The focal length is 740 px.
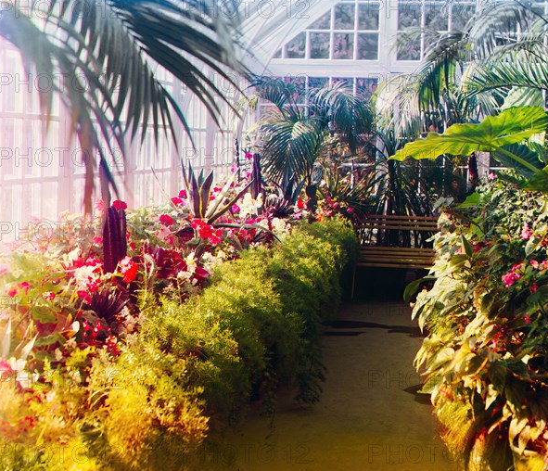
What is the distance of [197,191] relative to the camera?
5.17m

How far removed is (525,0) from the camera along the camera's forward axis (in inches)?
273

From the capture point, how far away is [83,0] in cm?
115

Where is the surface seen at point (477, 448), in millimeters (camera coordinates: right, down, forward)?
(869, 907, 3163)

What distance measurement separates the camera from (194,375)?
235 cm

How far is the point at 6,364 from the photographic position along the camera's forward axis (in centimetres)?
207

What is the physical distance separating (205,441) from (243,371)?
1.77 feet

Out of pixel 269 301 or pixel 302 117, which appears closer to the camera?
pixel 269 301

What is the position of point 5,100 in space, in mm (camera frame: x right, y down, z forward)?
(-1565, -785, 4320)

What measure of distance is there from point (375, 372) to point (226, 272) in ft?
5.40

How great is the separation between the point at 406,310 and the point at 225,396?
5103 millimetres

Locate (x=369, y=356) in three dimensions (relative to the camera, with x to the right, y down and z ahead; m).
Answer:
(0.70, 0.88, 5.43)

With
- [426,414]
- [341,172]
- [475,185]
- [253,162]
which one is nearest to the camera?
[426,414]

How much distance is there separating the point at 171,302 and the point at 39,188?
2.30 m

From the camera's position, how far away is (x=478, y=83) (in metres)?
6.08

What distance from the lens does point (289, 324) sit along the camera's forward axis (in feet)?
11.8

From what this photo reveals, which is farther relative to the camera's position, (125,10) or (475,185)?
(475,185)

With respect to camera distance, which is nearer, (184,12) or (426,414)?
(184,12)

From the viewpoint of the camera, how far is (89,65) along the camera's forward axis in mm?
1205

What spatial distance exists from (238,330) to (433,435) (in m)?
1.46

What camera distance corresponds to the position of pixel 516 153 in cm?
486

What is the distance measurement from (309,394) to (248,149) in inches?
219

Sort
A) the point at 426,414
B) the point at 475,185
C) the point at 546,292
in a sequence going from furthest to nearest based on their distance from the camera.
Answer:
the point at 475,185 → the point at 426,414 → the point at 546,292
